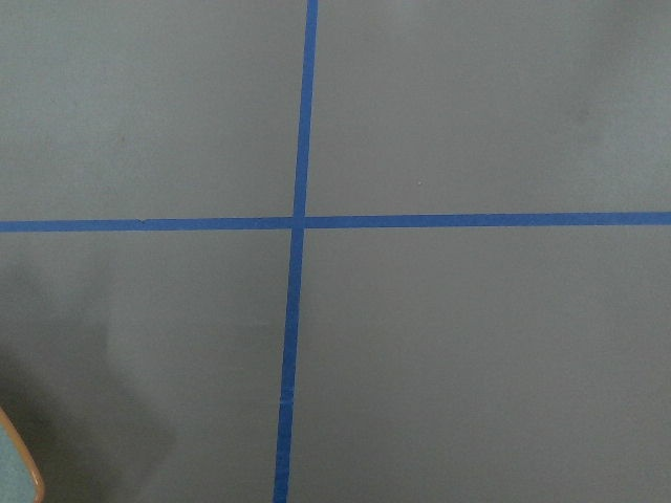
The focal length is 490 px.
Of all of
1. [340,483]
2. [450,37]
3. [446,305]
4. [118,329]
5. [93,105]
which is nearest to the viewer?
[340,483]

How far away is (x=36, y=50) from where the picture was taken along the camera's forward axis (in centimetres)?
48.1

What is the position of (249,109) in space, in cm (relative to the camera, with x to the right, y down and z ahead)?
(-7.6, -12.6, 42.6)

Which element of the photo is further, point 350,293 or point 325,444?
point 350,293

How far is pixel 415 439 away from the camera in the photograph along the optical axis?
1.082 feet

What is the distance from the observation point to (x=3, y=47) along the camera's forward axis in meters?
0.489

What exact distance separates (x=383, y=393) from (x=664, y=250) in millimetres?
223

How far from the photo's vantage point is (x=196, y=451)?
0.347 metres

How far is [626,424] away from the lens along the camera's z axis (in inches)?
12.36

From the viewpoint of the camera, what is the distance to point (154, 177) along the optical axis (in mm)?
419

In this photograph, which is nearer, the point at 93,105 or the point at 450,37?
the point at 450,37

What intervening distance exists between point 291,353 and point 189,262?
113mm

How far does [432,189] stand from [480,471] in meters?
0.204

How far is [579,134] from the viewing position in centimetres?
37.7

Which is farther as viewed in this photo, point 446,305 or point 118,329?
point 118,329

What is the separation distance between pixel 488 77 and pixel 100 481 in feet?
1.419

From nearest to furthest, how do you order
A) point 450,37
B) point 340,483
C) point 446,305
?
point 340,483
point 446,305
point 450,37

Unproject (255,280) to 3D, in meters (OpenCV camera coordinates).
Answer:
(-0.062, 0.021, 0.379)

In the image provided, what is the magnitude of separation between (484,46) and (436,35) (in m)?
0.042

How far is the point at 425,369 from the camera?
34.2 cm

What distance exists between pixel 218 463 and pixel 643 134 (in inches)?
15.66

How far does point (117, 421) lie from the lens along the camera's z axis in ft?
1.185

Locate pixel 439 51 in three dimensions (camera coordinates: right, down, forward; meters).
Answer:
(0.089, -0.173, 0.416)
